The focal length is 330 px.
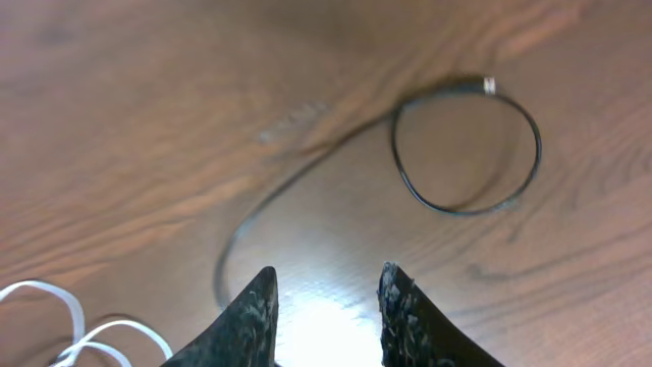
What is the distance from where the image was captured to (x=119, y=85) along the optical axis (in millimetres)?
354

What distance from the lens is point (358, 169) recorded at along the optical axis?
35.4cm

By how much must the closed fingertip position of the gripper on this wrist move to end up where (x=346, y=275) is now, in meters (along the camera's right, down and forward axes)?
(0.026, 0.066, 0.261)

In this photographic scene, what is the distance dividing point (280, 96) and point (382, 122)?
0.112 metres

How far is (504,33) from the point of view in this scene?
352 millimetres

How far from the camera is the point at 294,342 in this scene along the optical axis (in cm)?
35.7

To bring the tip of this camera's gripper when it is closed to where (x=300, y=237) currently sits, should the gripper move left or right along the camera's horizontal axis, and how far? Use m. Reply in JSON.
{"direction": "left", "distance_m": 0.024}

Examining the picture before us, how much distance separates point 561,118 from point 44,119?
559 mm

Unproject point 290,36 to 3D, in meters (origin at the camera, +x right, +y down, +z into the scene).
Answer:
(-0.034, -0.156, 0.353)

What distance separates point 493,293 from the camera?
1.164ft

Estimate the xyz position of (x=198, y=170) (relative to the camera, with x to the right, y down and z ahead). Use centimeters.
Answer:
(-13.4, -1.2, 35.5)

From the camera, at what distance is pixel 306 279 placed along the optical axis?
1.167 feet

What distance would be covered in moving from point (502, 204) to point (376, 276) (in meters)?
0.156

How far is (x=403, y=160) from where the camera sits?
0.354 meters

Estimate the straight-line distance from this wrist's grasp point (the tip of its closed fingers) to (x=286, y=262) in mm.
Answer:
269

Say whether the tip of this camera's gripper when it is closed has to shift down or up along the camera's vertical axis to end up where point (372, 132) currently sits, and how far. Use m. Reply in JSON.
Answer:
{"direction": "up", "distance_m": 0.088}

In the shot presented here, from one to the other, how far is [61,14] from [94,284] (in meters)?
0.294

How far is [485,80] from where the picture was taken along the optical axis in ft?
1.156

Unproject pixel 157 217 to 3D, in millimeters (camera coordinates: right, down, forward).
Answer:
(-179, 38, 356)

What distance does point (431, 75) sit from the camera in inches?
13.88

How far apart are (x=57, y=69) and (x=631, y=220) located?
2.102ft

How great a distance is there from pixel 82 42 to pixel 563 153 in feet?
1.750
